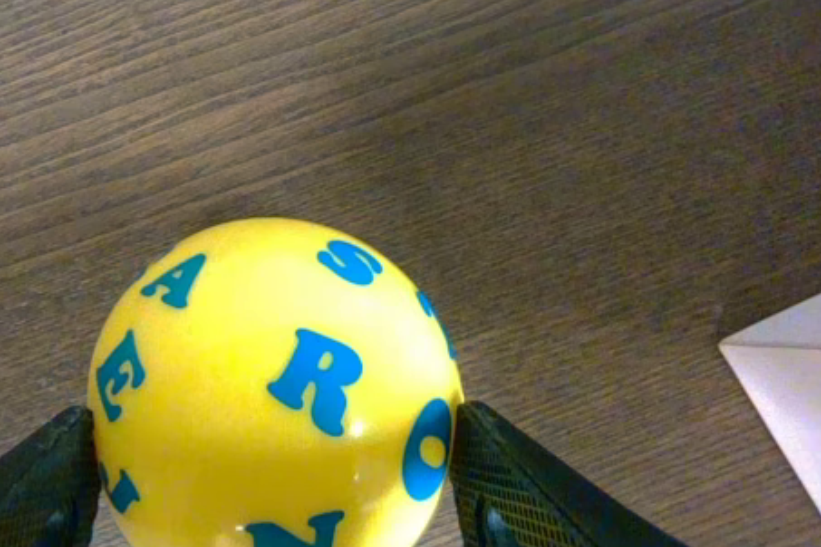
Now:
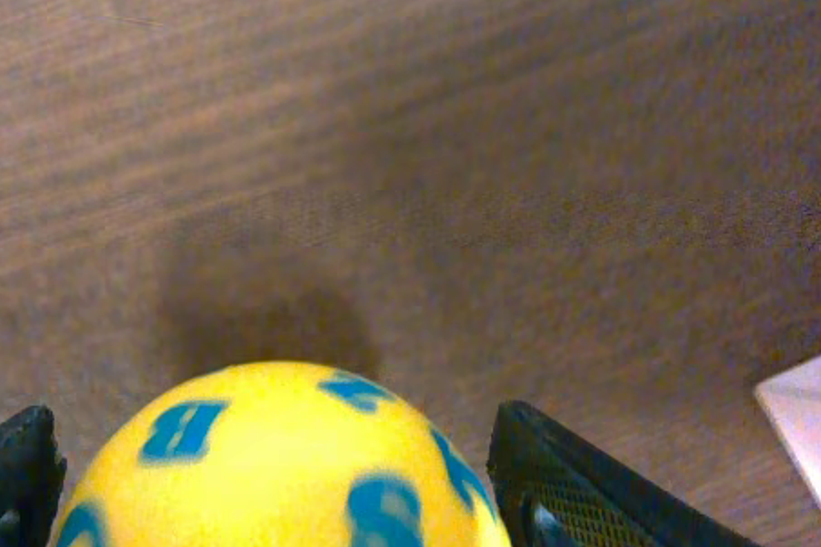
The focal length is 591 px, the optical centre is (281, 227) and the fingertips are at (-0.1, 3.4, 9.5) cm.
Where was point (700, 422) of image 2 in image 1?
[671, 376]
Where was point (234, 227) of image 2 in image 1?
[252, 213]
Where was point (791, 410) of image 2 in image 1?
[753, 362]
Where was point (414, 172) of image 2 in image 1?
[410, 161]
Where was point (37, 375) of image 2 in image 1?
[81, 346]
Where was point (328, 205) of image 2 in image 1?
[334, 192]
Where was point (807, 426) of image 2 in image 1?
[768, 378]
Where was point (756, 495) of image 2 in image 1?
[723, 438]
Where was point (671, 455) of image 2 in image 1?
[645, 406]
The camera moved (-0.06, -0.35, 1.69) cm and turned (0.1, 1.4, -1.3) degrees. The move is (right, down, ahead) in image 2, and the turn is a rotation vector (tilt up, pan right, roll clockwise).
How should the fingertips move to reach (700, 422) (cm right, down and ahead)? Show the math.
In image 1: (671, 376)
Lens distortion: small
With the camera's turn undone = (671, 376) rotated by (-0.1, -1.4, 1.3) degrees = (647, 383)
Disparity in x = 647 - 700 = -53 px
Pixels from centre = 647 - 281 = 366 px
Depth = (focal length * move right - pixels from centre * move ahead) / disparity = (591 * (-0.06) - 366 * 1.69) / (-53) = (-35.46 - 618.54) / (-53) = -654 / (-53) = 12.3 cm
Right of the camera ≈ 8.9 cm
Down from the camera ≈ 4.1 cm
Offset = (right, down, depth) - fingertips = (8.9, 4.1, 12.3) - (-0.1, 3.4, 9.5) = (9.0, 0.7, 2.8) cm
Would closing now pinch that exact spot? no
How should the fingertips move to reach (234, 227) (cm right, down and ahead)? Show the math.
In image 1: (252, 213)
Lens distortion: small
With the camera's turn undone = (252, 213) rotated by (-0.1, -1.4, 1.3) degrees = (238, 213)
Disparity in y = 213 - 227 = -14 px
Pixels from centre = 213 - 227 = -14 px
Depth = (focal length * move down - pixels from centre * move ahead) / disparity = (591 * (-0.35) - (-14) * 1.69) / (-14) = (-206.85 - (-23.66)) / (-14) = -183.19 / (-14) = 13.1 cm
Right of the camera = (x - centre x) * depth / focal length = (234 - 281) * 13.1 / 591 = -1.0 cm
Down from the camera = (y - centre y) * depth / focal length = (227 - 227) * 13.1 / 591 = 0.0 cm
Offset = (right, down, depth) - fingertips = (-1.0, 0.0, 13.1) - (-0.1, 3.4, 9.5) = (-0.9, -3.4, 3.6) cm
Would closing now pinch that exact spot? no
